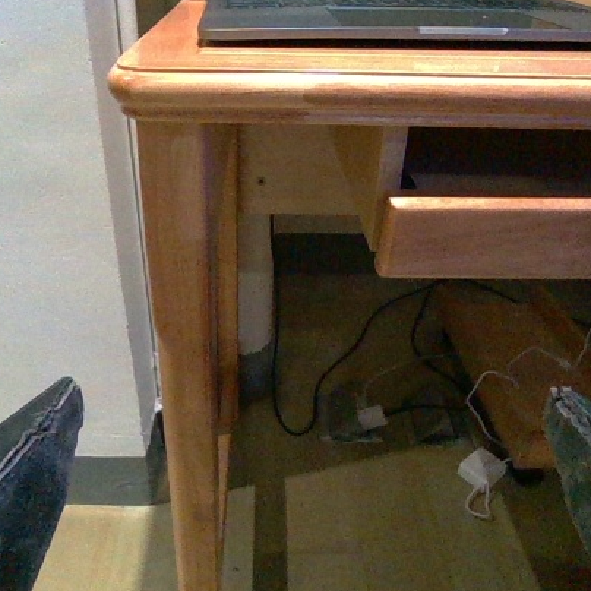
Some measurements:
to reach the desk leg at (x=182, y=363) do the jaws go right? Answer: no
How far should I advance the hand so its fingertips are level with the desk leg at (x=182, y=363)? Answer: around 9.7 in
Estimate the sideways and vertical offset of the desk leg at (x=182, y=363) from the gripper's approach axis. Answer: 2.5 in to the left, 7.2 in down
